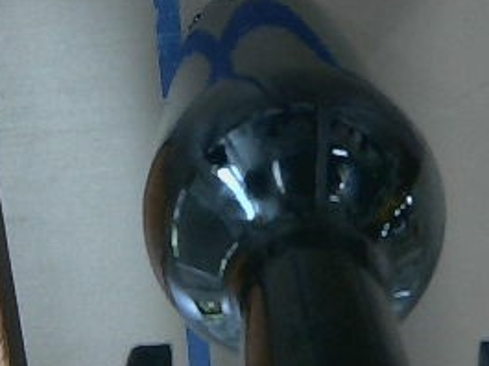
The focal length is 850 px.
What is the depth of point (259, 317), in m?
0.155
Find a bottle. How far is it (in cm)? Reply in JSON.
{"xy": [296, 213], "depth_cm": 17.7}
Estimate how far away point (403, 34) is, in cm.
34.8
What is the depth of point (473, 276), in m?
0.381
